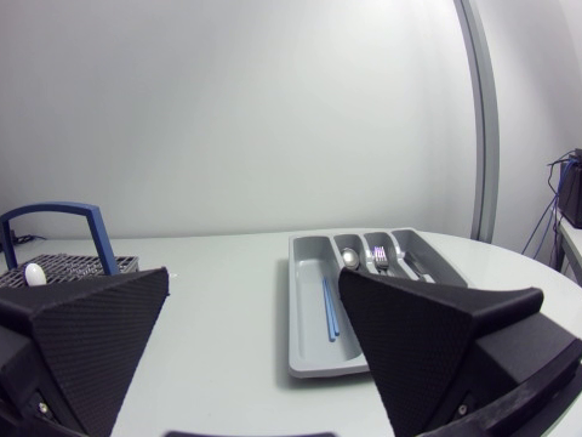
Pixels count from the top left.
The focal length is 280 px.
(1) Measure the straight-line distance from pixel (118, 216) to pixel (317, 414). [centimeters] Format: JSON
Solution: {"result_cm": 83.6}
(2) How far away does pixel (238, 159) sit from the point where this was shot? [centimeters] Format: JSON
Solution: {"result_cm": 76.0}
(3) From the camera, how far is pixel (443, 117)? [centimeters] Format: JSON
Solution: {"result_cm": 76.4}
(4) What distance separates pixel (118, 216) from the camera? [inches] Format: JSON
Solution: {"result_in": 30.6}
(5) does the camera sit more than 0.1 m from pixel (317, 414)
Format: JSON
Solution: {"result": true}
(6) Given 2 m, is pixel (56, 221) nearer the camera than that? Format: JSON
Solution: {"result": true}
